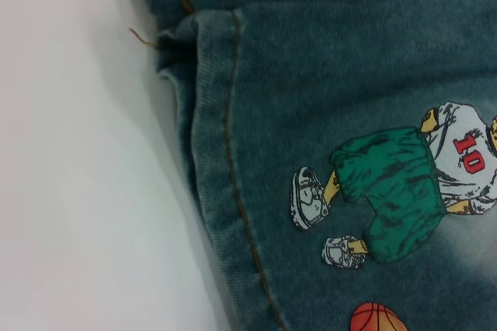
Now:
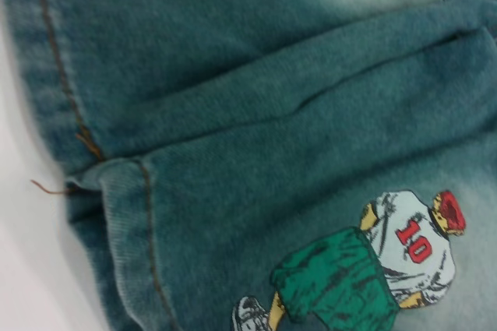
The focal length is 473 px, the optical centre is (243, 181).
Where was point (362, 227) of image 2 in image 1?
[423, 129]
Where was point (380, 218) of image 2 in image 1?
[440, 125]
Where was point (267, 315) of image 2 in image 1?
[323, 189]
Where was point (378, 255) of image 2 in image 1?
[434, 158]
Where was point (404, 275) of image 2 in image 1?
[456, 181]
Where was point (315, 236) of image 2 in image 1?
[378, 127]
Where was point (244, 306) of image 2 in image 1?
[303, 174]
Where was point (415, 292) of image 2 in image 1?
[464, 199]
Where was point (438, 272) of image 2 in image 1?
[488, 186]
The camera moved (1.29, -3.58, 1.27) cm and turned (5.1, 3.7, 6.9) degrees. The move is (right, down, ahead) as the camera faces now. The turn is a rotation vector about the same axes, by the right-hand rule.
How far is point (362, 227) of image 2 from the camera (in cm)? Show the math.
In image 1: (423, 129)
Lens distortion: small
Corrected for the turn = (423, 129) rotated by (-5.1, -3.7, -6.9) degrees = (383, 153)
Parallax in y = 153 - 227 = -74 px
Pixels from centre = 153 - 181 = -28 px
Depth = (focal length × move down - pixels from centre × move ahead) / parallax = (473 × (-3.58) - (-28) × 1.27) / (-74) = (-1693.34 - (-35.56)) / (-74) = -1657.78 / (-74) = 22.4 cm
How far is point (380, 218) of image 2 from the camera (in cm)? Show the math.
In image 1: (440, 125)
Lens distortion: small
Corrected for the turn = (440, 125) rotated by (-5.1, -3.7, -6.9) degrees = (398, 147)
Parallax in y = 147 - 218 = -71 px
Pixels from centre = 147 - 181 = -34 px
Depth = (focal length × move down - pixels from centre × move ahead) / parallax = (473 × (-3.58) - (-34) × 1.27) / (-71) = (-1693.34 - (-43.18)) / (-71) = -1650.16 / (-71) = 23.2 cm
